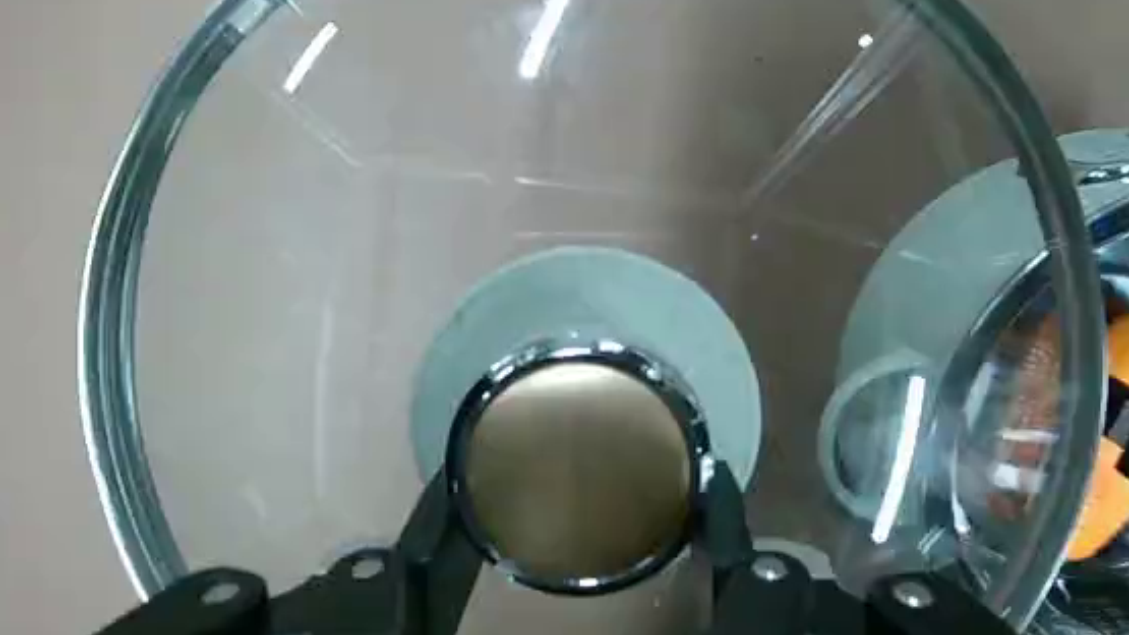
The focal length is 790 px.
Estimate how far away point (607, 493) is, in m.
0.130
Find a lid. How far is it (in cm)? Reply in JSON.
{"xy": [584, 100], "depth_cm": 37.8}
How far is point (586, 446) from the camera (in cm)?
13.1
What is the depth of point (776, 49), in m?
0.369
